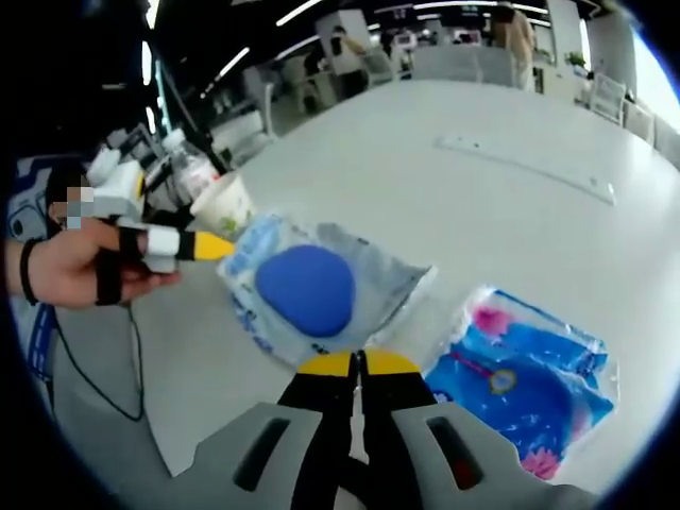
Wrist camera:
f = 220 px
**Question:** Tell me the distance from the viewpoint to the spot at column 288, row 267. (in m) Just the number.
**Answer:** 0.205

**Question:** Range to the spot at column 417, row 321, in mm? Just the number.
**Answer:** 150

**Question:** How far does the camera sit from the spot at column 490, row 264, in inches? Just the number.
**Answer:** 6.2

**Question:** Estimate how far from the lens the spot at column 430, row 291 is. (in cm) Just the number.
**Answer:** 16.1

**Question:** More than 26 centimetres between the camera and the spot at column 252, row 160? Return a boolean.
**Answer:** true

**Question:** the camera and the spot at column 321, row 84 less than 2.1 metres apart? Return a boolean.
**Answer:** false

